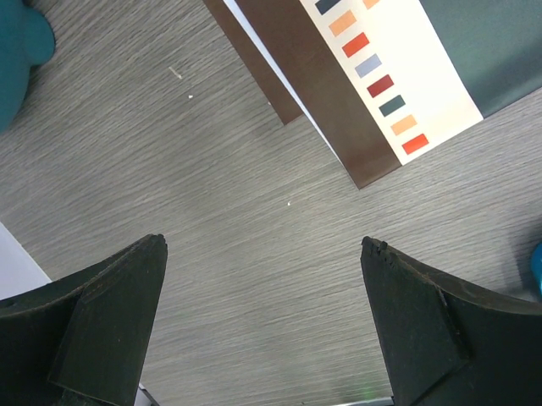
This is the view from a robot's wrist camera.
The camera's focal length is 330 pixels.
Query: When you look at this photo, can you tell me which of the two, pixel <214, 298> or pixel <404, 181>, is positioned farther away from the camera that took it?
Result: pixel <214, 298>
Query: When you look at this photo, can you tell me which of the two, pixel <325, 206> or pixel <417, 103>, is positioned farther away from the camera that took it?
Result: pixel <325, 206>
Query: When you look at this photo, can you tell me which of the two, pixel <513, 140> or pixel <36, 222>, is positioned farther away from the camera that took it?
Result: pixel <36, 222>
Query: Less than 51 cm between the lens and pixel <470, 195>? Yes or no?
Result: yes
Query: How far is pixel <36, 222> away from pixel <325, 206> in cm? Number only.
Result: 26.6
